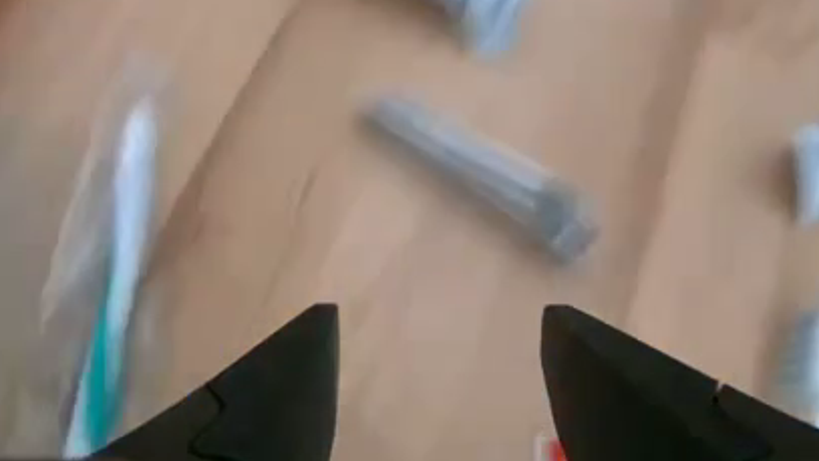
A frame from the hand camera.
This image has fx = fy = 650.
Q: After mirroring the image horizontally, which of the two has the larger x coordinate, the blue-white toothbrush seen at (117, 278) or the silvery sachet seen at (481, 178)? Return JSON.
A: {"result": "the blue-white toothbrush"}
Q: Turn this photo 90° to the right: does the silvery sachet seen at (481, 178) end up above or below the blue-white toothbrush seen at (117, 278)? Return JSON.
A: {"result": "below"}
